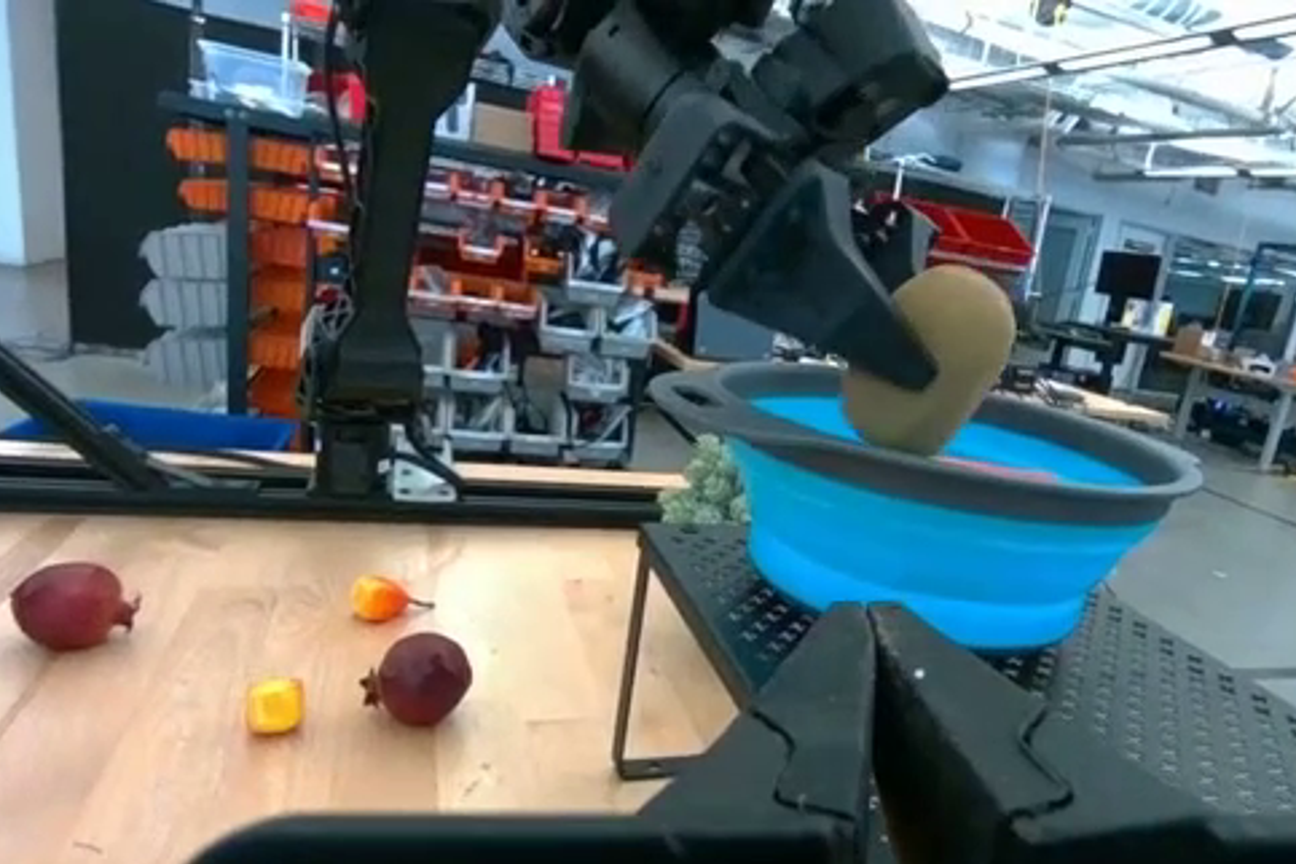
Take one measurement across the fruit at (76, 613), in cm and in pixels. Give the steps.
Real span ≈ 4.6 cm
Edge pixels: (68, 565), (82, 647)
Apparent span = √((82 − 68)² + (647 − 565)²) = 83 px
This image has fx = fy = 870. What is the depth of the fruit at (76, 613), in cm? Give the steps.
Distance from the camera = focal length × real span / apparent span = 870 × 4.6 / 83 = 48.2 cm
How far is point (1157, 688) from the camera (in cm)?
33.5
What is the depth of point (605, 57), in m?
0.348
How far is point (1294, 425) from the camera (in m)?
6.219
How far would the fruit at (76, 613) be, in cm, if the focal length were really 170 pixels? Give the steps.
Distance from the camera = focal length × real span / apparent span = 170 × 4.6 / 83 = 9.4 cm
